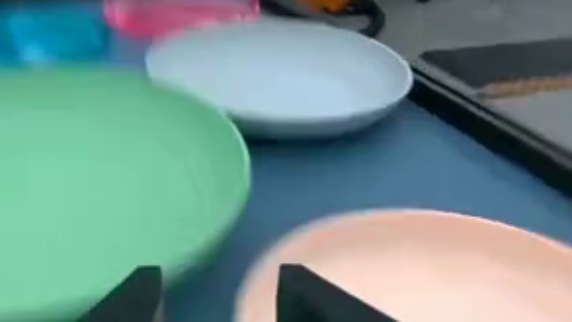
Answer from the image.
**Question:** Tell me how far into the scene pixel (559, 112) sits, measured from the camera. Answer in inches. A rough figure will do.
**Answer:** It's 103 in away.

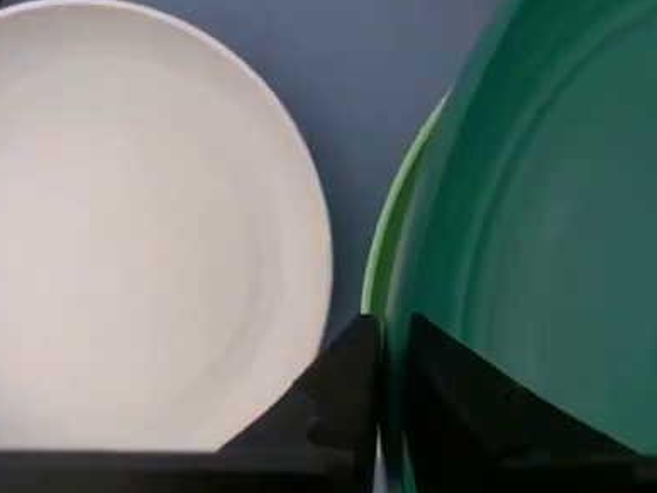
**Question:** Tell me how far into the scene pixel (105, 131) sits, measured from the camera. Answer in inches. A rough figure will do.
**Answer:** It's 9 in away.

